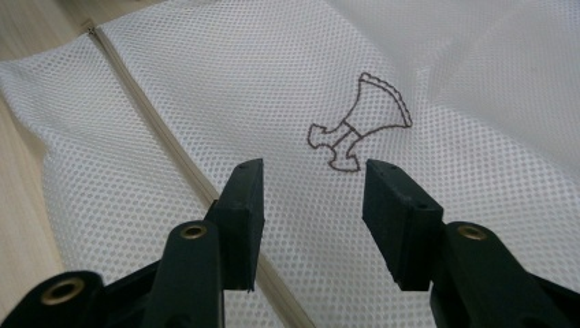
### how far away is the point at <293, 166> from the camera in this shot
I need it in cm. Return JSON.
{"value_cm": 19.2}

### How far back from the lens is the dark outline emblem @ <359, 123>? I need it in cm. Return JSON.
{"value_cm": 20.4}

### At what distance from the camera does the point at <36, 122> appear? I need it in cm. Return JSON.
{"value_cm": 19.9}

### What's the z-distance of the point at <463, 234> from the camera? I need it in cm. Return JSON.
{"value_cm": 6.8}

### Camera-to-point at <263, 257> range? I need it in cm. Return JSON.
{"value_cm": 16.6}

